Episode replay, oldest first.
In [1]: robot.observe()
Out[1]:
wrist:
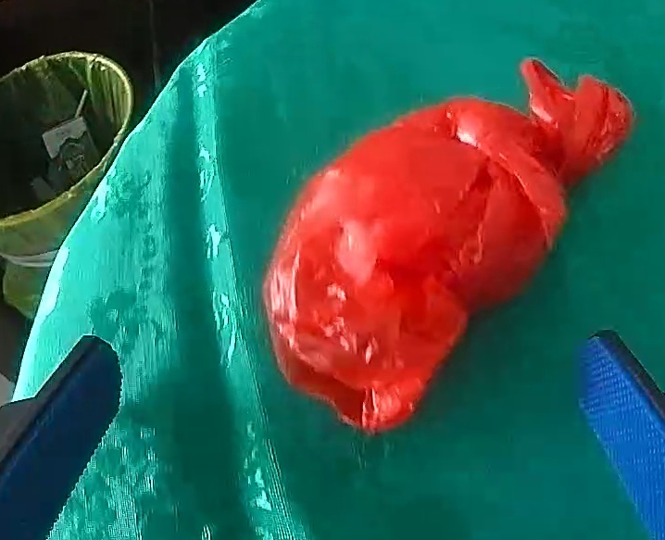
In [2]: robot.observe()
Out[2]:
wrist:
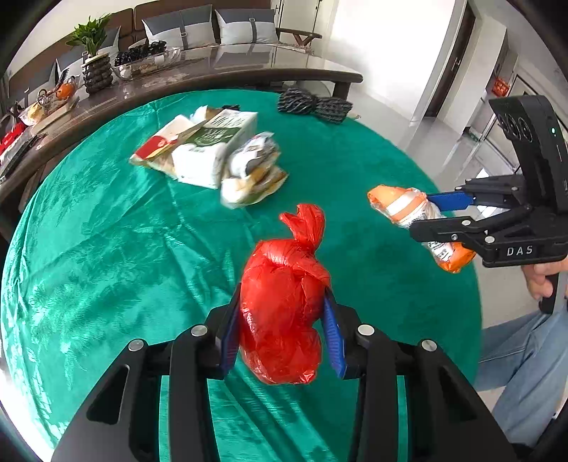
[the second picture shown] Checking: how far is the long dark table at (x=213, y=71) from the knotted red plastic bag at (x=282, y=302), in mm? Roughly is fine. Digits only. 559
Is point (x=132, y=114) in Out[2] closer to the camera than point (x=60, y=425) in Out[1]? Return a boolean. false
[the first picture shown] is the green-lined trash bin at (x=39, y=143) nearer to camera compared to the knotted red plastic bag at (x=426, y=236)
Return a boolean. false
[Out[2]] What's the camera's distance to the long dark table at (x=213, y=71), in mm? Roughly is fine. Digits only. 399
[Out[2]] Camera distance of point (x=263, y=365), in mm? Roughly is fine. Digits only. 84
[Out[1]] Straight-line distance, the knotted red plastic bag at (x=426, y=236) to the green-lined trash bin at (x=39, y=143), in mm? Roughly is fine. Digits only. 592
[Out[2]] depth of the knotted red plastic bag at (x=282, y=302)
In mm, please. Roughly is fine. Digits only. 98
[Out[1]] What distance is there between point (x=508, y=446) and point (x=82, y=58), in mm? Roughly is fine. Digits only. 562
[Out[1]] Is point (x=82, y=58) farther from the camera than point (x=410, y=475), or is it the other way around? point (x=82, y=58)
